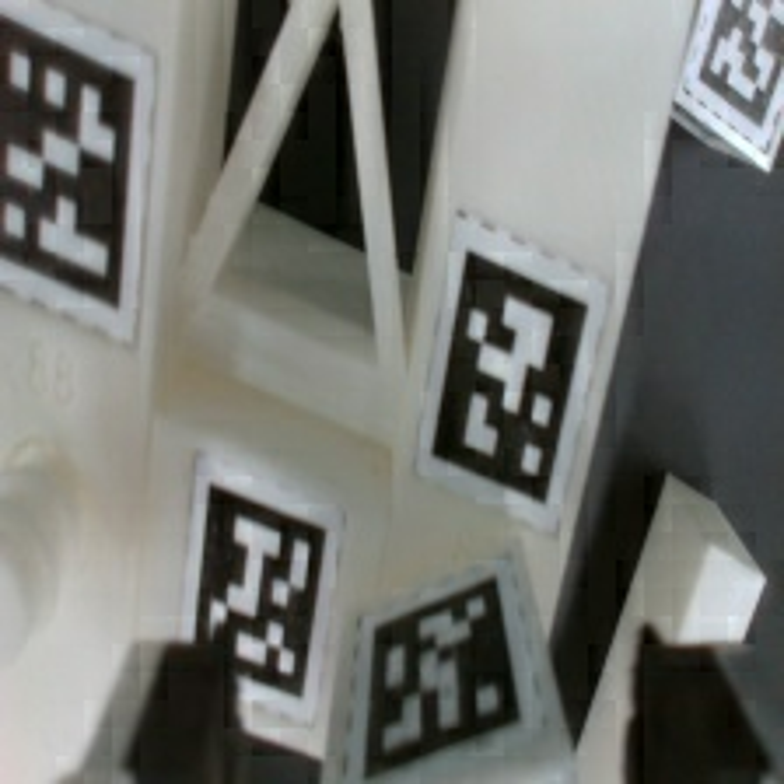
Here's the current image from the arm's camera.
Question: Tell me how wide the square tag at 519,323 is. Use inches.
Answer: That'd be about 1.0in.

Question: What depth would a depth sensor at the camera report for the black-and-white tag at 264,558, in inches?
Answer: Depth: 4.0in.

